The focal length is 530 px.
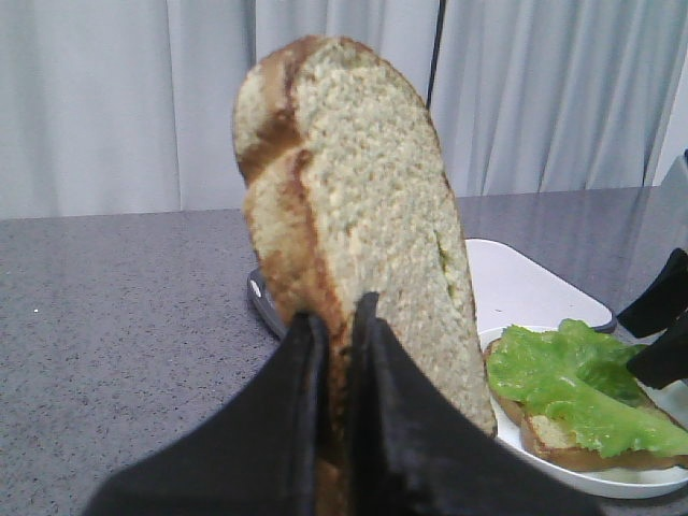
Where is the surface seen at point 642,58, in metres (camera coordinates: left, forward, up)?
(-0.549, 0.981, 0.324)

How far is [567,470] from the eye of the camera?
340 millimetres

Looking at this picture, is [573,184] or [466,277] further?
[573,184]

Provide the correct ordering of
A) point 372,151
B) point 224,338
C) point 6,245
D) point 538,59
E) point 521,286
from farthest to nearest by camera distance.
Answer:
point 538,59 → point 6,245 → point 521,286 → point 224,338 → point 372,151

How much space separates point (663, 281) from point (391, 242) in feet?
1.111

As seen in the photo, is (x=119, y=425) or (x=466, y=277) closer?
(x=466, y=277)

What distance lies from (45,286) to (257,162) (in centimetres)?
53.0

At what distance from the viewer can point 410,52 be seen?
2.737ft

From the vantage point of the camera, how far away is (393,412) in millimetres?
78

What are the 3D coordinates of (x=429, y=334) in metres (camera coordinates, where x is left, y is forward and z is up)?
(-0.024, 0.149, -0.028)

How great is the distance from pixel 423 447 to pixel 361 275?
5.6 centimetres

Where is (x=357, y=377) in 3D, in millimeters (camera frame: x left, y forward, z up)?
(-2, 102, -28)

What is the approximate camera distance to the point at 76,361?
1.431 ft

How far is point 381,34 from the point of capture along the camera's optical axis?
0.808 m

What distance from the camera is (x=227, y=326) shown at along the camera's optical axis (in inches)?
19.65

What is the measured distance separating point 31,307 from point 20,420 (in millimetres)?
173

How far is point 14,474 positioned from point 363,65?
33.4cm

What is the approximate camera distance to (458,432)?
2.89 inches

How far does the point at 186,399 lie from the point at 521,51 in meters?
0.787

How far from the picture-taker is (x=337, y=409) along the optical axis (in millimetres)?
109

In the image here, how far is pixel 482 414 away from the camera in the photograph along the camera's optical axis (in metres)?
0.171

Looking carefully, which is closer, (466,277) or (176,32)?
(466,277)

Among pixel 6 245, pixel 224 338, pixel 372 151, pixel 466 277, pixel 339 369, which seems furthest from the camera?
pixel 6 245
